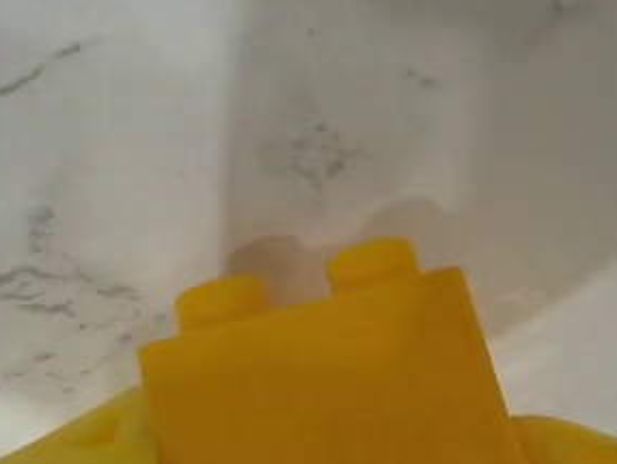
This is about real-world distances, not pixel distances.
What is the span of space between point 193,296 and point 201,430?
15 mm

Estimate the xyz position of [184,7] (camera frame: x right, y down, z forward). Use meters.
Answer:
(-0.013, -0.023, 0.087)

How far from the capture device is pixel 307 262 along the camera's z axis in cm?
9.9

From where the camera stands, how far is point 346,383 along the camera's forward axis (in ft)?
0.264

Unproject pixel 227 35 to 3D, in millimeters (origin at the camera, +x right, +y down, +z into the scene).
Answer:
(-8, -21, 88)

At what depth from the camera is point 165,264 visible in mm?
96

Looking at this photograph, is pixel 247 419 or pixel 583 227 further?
pixel 583 227

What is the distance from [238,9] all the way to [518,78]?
3.3cm

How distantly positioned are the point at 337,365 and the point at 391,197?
0.96 inches

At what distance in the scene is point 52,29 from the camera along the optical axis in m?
0.085

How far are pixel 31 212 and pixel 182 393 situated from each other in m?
0.027

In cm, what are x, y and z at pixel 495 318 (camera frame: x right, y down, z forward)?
(2.3, 1.1, 10.5)

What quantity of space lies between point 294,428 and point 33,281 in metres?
0.035

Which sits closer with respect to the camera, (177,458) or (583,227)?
(177,458)

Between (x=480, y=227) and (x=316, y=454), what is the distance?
1.44 inches

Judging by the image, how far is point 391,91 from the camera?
0.093m

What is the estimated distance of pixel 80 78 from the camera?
0.087 metres

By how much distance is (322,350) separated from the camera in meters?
0.082

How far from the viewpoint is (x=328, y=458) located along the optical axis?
78 millimetres

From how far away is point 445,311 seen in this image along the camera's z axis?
0.083m

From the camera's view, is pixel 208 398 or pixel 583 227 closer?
pixel 208 398
